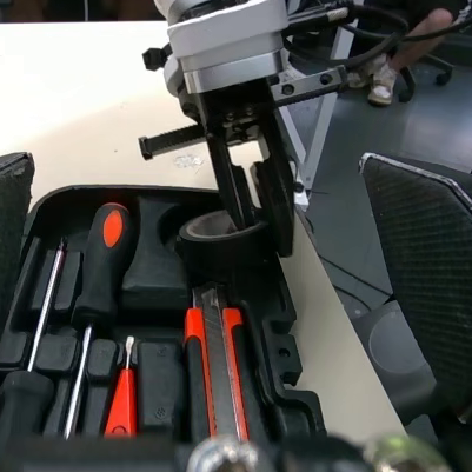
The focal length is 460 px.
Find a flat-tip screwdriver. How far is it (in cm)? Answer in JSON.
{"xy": [110, 247], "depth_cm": 26.3}
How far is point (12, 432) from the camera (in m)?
0.192
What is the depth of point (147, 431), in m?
0.194
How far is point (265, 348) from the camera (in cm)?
22.1
